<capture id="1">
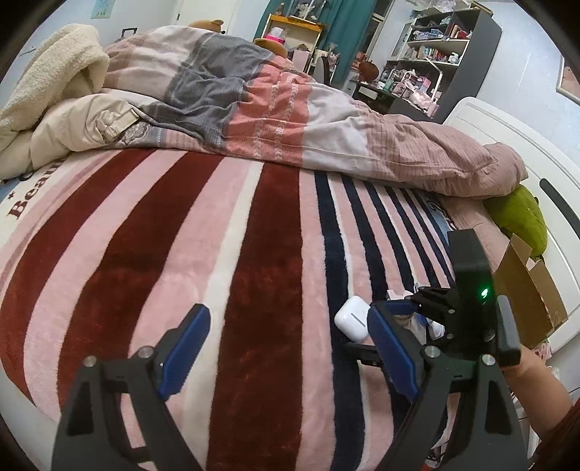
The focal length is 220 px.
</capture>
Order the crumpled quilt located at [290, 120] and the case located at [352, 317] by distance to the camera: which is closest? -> The case
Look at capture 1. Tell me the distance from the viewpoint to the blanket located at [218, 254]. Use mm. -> 236 millimetres
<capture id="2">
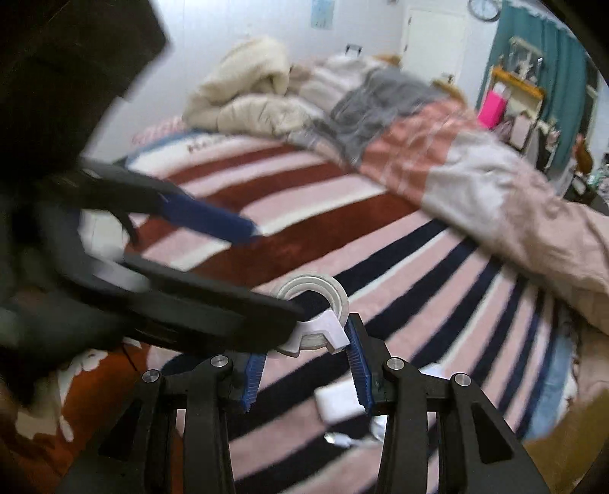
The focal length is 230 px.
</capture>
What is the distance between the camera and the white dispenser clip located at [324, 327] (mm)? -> 112 millimetres
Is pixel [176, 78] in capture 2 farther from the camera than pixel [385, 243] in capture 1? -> Yes
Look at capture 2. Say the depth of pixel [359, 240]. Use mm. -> 337 millimetres
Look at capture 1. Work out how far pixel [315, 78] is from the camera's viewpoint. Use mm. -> 1498 millimetres
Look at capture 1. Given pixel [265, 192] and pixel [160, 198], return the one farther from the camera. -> Pixel [265, 192]
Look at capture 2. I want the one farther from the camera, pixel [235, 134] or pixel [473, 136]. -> Pixel [235, 134]
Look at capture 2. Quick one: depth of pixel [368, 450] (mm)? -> 156 millimetres
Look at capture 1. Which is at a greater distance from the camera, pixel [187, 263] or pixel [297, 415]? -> Pixel [187, 263]
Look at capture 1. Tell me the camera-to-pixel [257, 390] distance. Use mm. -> 153 millimetres
